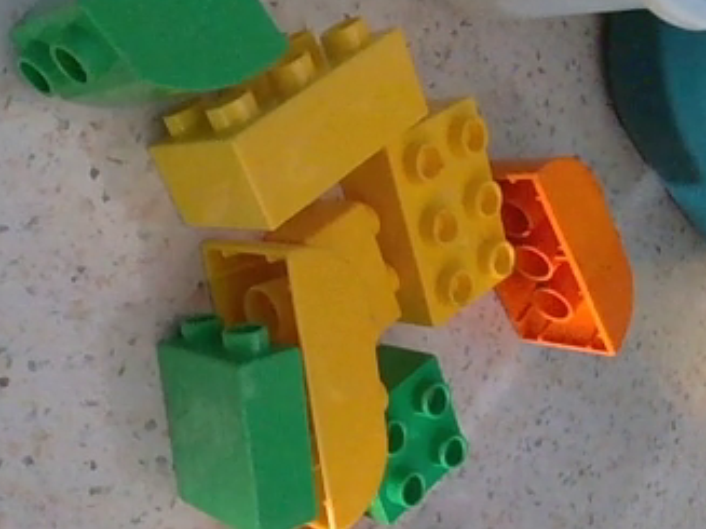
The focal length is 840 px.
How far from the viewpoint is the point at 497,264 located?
222mm

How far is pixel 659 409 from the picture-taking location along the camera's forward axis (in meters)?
0.325

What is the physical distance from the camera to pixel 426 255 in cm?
20.6

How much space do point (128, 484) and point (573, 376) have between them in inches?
6.41

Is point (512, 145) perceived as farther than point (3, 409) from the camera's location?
Yes

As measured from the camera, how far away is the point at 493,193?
0.703 ft

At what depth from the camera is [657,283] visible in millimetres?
314

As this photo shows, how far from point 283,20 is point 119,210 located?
0.059 m

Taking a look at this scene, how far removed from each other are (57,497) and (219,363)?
0.046 meters

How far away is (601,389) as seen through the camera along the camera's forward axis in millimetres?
297

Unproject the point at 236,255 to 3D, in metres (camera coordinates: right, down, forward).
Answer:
(-0.025, -0.002, 0.182)

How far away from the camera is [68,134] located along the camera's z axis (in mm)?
163

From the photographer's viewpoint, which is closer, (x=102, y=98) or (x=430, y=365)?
(x=102, y=98)

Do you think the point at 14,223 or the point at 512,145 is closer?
the point at 14,223

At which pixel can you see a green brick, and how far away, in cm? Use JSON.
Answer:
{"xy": [242, 430], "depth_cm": 15.9}

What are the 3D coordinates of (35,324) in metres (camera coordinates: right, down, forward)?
(-0.063, 0.012, 0.161)

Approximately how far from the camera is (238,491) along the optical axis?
0.165 m

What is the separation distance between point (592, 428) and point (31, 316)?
205mm
